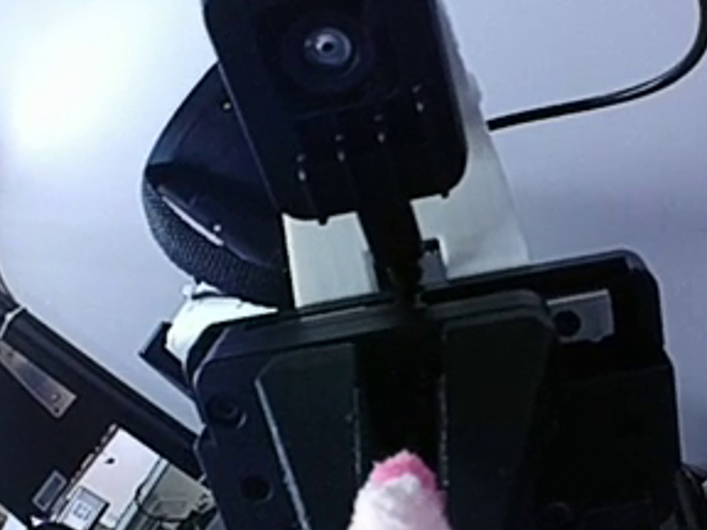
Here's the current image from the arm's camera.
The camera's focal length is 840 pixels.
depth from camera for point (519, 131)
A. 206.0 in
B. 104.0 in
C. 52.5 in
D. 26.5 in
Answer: D
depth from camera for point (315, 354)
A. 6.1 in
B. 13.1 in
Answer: A
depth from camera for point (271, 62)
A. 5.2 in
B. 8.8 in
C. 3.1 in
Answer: A
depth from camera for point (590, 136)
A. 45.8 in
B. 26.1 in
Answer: B
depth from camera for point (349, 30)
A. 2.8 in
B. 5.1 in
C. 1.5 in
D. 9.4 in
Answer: B
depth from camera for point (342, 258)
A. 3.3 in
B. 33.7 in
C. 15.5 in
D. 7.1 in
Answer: D
